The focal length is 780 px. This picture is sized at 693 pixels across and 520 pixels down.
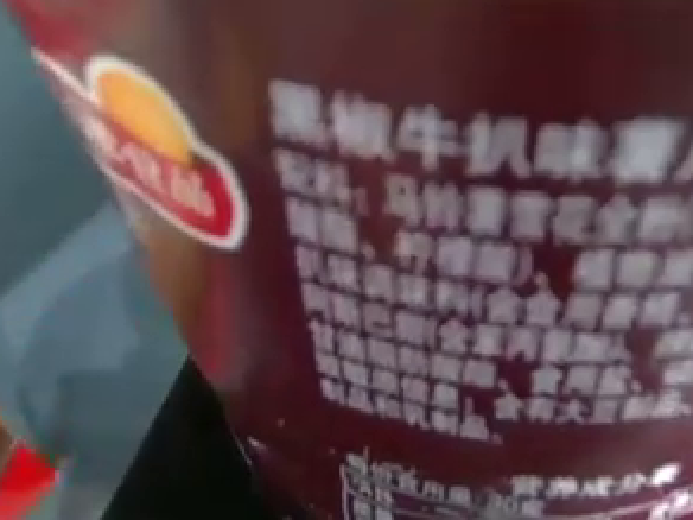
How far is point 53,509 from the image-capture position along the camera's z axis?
22.1 centimetres

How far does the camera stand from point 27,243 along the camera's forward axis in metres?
0.264

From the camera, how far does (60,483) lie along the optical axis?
22.5 cm

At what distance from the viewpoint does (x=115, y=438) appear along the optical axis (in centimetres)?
23.3

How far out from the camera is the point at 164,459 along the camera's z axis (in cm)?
8.4

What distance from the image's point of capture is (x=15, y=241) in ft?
0.868

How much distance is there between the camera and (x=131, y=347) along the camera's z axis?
0.810 ft

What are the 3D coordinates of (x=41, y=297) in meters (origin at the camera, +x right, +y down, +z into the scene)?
(-0.097, 0.012, 0.254)

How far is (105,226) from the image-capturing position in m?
0.269

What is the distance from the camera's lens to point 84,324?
0.250 meters
